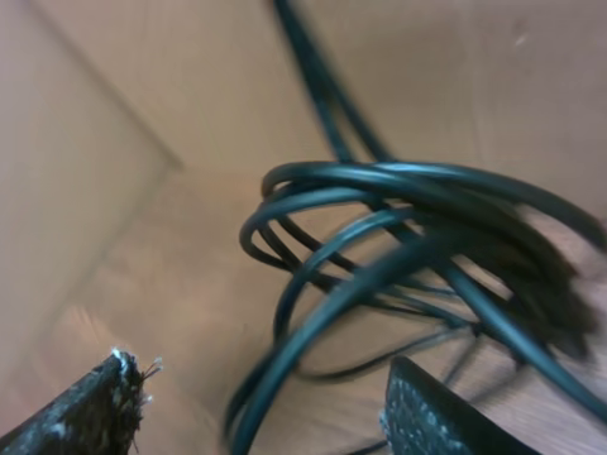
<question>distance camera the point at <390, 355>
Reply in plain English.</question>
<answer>46.3cm, roughly.</answer>
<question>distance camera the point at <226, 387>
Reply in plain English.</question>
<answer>53.6cm, roughly.</answer>
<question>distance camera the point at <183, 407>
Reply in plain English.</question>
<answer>54.9cm, roughly.</answer>
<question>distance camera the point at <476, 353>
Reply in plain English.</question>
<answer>42.7cm, roughly.</answer>
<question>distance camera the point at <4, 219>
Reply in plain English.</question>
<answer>72.6cm, roughly.</answer>
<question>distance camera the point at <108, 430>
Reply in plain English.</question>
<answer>7.1cm, roughly.</answer>
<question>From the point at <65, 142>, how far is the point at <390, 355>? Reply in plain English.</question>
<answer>73.4cm</answer>
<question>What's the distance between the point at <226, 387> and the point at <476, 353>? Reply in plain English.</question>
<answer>The distance is about 30.7cm.</answer>
